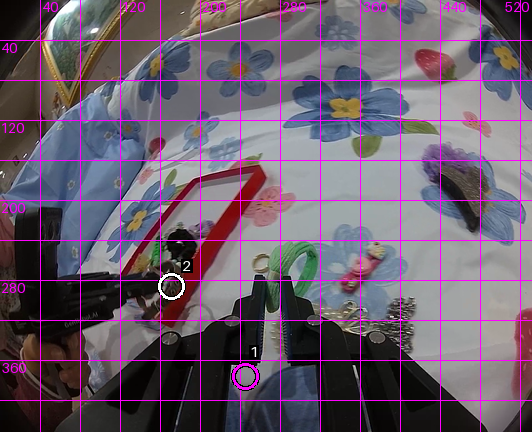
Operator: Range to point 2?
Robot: approximately 15.4 cm
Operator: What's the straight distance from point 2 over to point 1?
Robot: approximately 9.7 cm
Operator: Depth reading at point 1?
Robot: approximately 13.2 cm
